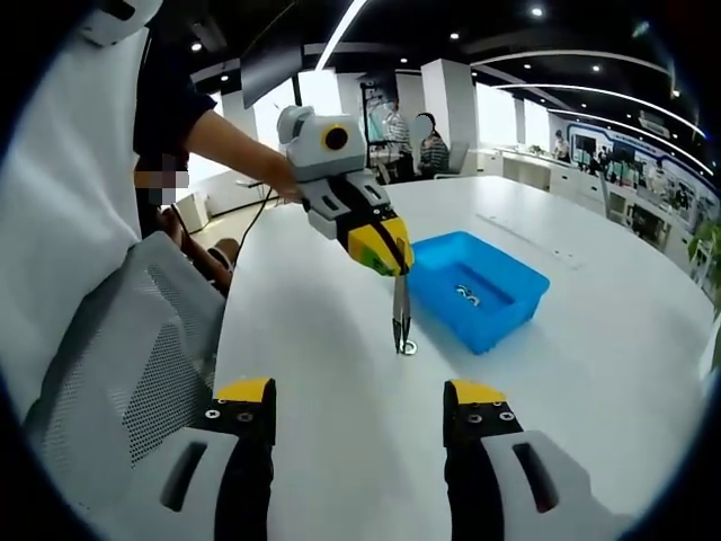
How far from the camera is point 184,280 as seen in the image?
0.277 meters

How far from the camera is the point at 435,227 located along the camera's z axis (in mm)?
489

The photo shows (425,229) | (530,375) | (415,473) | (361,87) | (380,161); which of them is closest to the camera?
(415,473)

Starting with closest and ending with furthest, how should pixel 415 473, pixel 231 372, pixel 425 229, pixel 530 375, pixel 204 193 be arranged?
pixel 415 473
pixel 530 375
pixel 231 372
pixel 425 229
pixel 204 193

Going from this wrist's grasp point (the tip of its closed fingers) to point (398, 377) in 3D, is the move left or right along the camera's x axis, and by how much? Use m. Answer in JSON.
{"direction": "right", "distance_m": 0.030}

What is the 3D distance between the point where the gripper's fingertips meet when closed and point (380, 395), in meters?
0.079

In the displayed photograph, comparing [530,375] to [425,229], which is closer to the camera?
[530,375]

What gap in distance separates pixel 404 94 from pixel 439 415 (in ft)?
16.728

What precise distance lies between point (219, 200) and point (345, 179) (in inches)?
185.72

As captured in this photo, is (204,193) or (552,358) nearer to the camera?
(552,358)

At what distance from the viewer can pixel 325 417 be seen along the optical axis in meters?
0.175

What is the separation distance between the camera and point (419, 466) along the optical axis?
0.426 feet

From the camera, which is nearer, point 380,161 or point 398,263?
point 398,263

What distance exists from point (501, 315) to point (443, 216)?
0.407 meters

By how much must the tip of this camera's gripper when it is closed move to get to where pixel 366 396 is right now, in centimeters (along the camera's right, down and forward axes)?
(0.0, 4.5, 6.6)

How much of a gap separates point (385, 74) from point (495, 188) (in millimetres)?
1469

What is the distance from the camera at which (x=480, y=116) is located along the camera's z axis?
3.763m

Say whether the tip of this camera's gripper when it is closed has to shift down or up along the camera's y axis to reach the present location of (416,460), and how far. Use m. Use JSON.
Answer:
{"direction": "down", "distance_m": 0.076}

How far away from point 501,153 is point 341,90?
303.7 centimetres

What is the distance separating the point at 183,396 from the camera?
180 mm

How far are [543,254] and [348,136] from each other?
0.401 metres

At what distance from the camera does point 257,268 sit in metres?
0.413

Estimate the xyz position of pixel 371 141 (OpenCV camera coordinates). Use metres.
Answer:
(0.082, -1.155, 1.823)

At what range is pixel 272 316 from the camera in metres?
0.297

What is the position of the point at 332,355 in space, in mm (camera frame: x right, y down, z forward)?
(-30, 83, 235)

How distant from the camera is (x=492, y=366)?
0.639 ft

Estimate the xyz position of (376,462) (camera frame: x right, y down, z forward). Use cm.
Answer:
(1.1, 14.0, 13.7)
